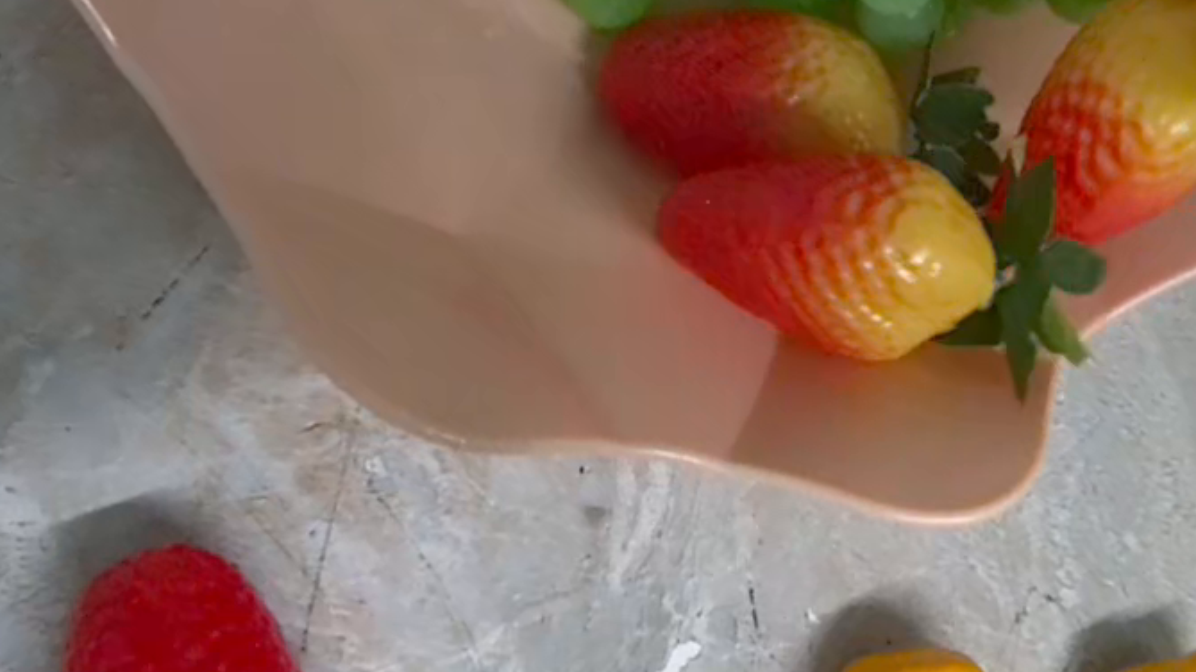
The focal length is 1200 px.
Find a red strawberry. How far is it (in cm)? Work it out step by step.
Position in the image: (714, 84)
Endpoints: (602, 102), (887, 74)
Size in the image = √((887 - 602)² + (102 - 74)²) = 286 px
Physical size ≈ 5.7 cm
Distance from the camera = focal length × physical size / size in the image = 1200 × 5.7 / 286 = 23.9 cm
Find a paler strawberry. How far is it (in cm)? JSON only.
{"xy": [1132, 115], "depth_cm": 21.1}
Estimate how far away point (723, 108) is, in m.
0.230
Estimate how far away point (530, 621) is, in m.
0.231
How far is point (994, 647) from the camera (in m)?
0.275
